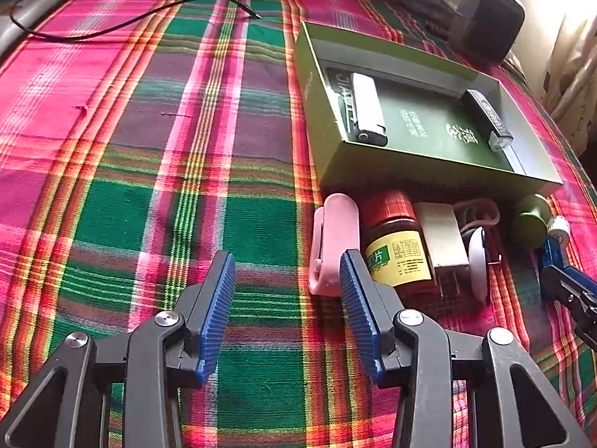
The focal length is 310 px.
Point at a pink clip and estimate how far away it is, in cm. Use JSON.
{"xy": [332, 244], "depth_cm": 13.3}
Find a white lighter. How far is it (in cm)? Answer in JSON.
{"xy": [370, 108], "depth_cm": 21.9}
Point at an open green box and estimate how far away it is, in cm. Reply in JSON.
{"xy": [413, 178], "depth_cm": 17.2}
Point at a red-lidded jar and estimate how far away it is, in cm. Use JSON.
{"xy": [397, 244], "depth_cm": 13.3}
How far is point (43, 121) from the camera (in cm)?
16.0
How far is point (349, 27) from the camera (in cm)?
33.7
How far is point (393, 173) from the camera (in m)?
0.167
